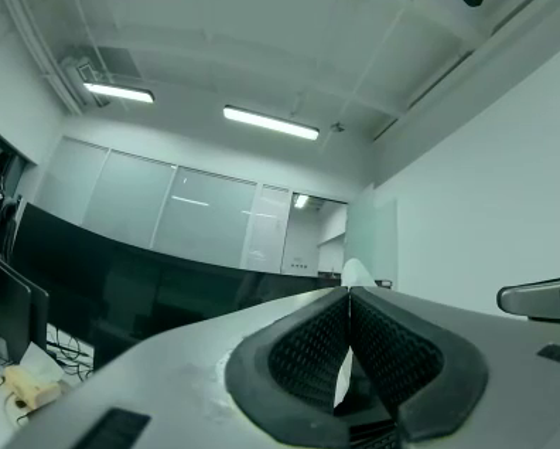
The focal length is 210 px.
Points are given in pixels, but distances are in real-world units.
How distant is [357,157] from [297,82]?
1.67 metres

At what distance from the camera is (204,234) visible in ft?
9.42

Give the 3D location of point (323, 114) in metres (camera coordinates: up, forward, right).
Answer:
(1.724, 3.008, 0.614)

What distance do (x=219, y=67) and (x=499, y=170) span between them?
3.40 metres

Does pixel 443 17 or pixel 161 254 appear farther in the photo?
pixel 443 17

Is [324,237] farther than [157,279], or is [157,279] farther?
[324,237]

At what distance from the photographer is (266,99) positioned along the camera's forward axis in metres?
2.96

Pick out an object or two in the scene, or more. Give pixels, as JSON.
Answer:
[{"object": "tissue", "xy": [342, 368]}]

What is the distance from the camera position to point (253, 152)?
3158 mm

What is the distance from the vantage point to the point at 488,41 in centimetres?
89.0

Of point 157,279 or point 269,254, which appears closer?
point 157,279

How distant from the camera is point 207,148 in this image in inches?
121.14

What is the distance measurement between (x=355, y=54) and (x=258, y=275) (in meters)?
2.63

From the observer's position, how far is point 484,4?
0.69 m

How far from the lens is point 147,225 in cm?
278.9

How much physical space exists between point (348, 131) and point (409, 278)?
2.72m

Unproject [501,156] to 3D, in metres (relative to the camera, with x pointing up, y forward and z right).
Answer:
(0.427, 0.931, 1.539)

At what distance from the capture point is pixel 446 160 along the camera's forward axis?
1513 mm
